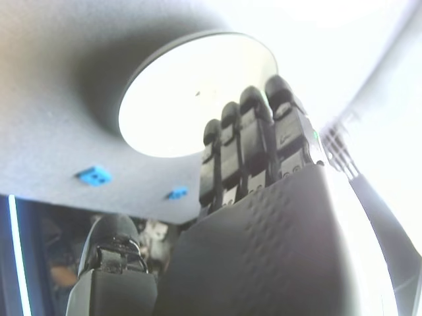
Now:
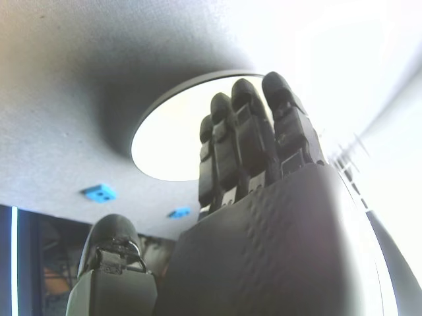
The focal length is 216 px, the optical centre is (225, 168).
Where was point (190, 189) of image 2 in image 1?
[186, 166]
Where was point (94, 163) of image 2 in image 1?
[84, 144]
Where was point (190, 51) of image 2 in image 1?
[168, 13]
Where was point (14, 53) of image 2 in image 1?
out of view
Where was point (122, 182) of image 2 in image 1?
[116, 163]
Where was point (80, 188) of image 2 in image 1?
[73, 172]
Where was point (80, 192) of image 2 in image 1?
[74, 176]
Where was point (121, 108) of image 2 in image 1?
[104, 81]
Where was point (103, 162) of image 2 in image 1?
[93, 142]
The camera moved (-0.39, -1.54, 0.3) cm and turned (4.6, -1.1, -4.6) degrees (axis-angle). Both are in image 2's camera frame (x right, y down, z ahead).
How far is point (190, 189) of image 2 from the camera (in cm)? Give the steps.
In image 1: (186, 166)
Lens distortion: small
Without the rotation = (186, 166) rotated by (-4.6, 1.1, 4.6) degrees = (190, 180)
Disparity in y = 180 − 189 = -9 px, too small to triangulate
Depth ≈ 43.8 cm
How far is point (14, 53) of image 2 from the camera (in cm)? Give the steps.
In image 1: out of view, so can't triangulate
Depth ≈ 12.6 cm
